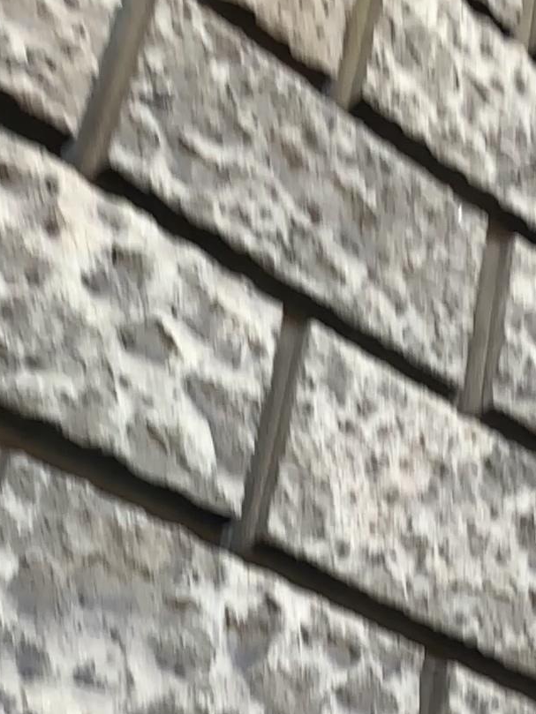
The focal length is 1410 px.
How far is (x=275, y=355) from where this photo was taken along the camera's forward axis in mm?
2509

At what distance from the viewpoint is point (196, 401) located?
2350 millimetres

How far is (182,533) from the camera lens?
2.26m

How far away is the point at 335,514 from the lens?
246cm

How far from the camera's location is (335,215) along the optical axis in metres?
2.76

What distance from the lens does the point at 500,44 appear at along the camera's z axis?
3.32 m

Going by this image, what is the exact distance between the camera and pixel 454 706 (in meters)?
2.46

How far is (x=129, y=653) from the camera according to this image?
2116mm

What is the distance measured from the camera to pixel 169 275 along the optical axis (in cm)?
242
